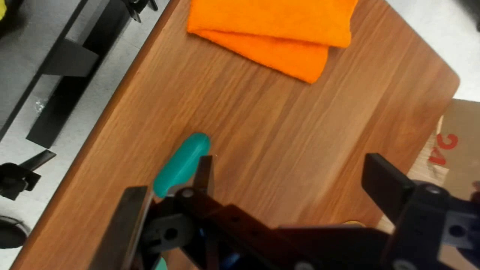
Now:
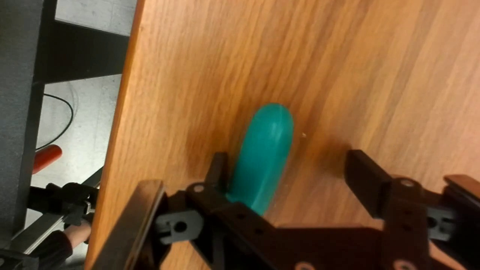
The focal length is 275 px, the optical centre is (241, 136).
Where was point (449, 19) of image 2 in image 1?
[297, 112]
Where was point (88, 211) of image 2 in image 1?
[25, 190]
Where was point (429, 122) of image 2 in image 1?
[282, 162]
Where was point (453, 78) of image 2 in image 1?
[296, 141]
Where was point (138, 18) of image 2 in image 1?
[136, 67]
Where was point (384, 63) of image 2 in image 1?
[264, 126]
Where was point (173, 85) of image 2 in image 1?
[146, 109]
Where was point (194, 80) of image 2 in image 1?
[160, 109]
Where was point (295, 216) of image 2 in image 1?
hidden
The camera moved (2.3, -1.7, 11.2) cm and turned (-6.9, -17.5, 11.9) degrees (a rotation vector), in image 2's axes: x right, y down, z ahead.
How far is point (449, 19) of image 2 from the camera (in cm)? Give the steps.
In image 1: (297, 112)
Lens distortion: small
Without the rotation = (297, 112) rotated by (6.9, 17.5, -11.9) degrees = (384, 51)
Shift in x = 384 - 449 = -65 px
Pixels from centre = 384 - 241 = 143 px
Depth = (focal length * move right - pixels from centre * move ahead) / shift = (275 * 2.3 - 143 * 11.2) / (-65) = (632.5 - 1601.6) / (-65) = -969.1 / (-65) = 14.9 cm
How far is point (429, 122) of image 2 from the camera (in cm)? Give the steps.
In image 1: (282, 162)
Lens distortion: small
Without the rotation = (282, 162) rotated by (6.9, 17.5, -11.9) degrees = (376, 110)
Shift in x = 376 - 429 = -53 px
Pixels from centre = 376 - 241 = 135 px
Depth = (focal length * move right - pixels from centre * move ahead) / shift = (275 * 2.3 - 135 * 11.2) / (-53) = (632.5 - 1512) / (-53) = -879.5 / (-53) = 16.6 cm
